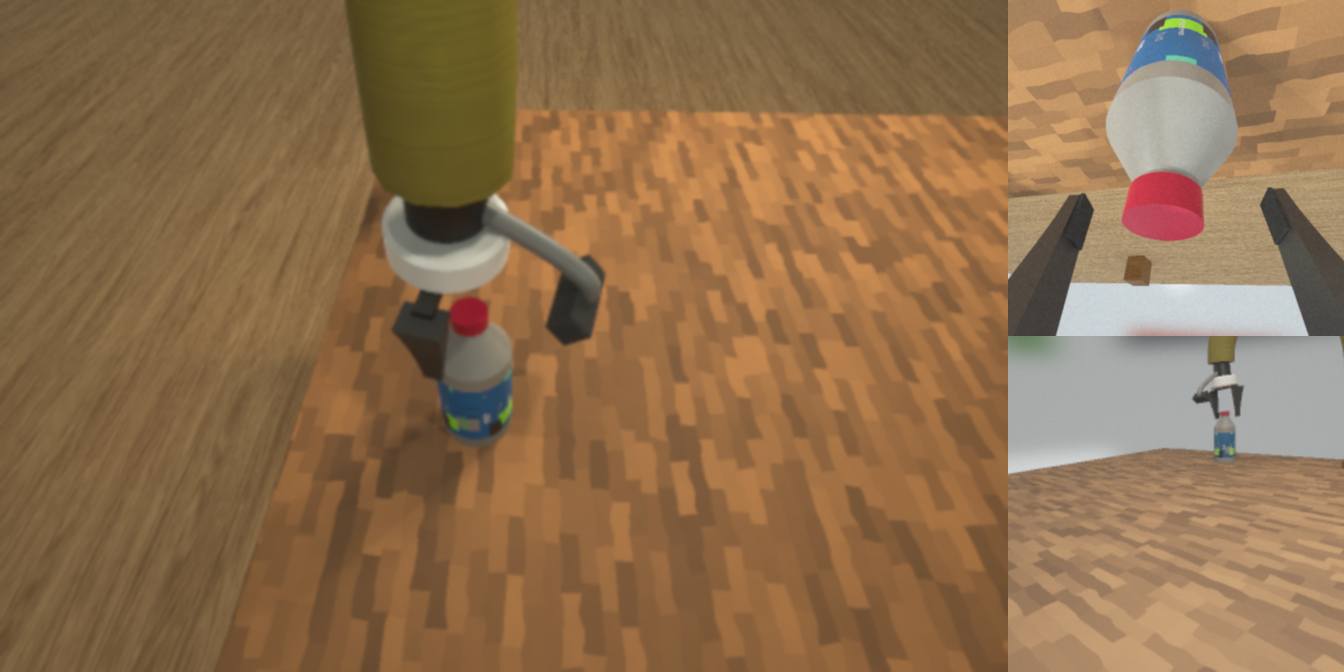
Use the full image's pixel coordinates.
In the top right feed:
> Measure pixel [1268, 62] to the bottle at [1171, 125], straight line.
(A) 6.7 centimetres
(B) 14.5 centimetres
B
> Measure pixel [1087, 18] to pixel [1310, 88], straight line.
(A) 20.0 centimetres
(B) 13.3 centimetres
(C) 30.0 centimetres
A
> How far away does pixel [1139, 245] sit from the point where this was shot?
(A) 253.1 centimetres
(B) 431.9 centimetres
A
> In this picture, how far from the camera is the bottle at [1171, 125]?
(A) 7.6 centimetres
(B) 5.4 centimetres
A
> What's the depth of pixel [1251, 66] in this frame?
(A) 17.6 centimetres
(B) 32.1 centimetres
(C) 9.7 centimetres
A
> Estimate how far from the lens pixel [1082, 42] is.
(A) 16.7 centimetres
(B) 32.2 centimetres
A
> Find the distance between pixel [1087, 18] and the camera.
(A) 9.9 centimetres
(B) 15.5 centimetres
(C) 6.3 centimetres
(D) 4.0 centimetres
B
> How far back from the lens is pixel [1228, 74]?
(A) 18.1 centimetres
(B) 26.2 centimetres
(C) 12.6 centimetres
A
